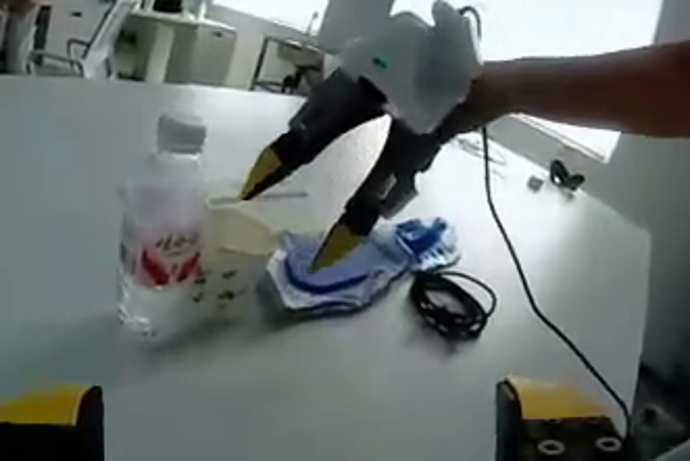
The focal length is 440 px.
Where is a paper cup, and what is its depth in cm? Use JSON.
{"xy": [238, 243], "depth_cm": 33.6}
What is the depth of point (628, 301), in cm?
67.4
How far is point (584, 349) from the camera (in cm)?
47.9
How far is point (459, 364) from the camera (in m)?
0.399
